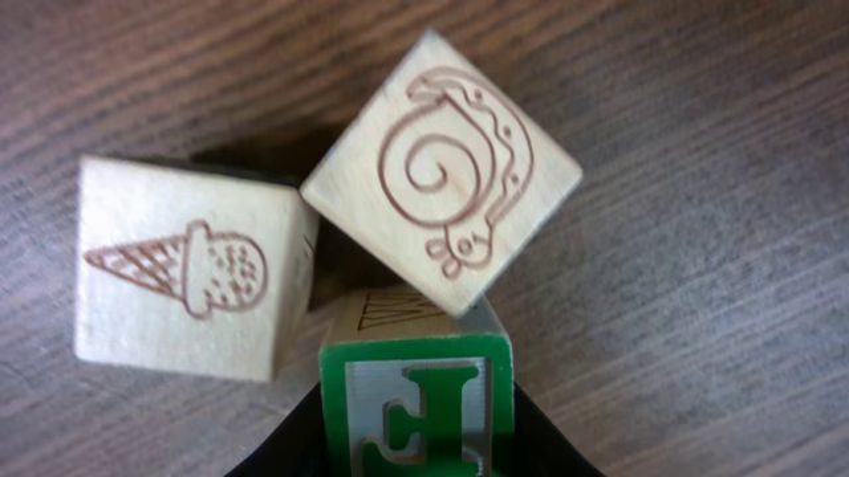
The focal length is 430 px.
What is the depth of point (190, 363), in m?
0.062
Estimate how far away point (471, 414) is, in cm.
6.7
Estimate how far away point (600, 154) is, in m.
0.091
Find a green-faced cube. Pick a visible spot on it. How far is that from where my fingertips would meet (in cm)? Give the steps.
Where the fingertips would meet: at (419, 395), depth ≈ 9.5 cm
Green-faced cube: at (417, 365), depth ≈ 6.6 cm
Ahead = object depth - fingertip depth = 6.6 - 9.5 = -2.9 cm
Right of the fingertips ≈ 0.0 cm
Down from the fingertips ≈ -1.5 cm
Distance = sqrt(ahead^2 + right^2 + down^2) = sqrt((-2.9)^2 + 0.0^2 + (-1.5)^2) = 3.3 cm
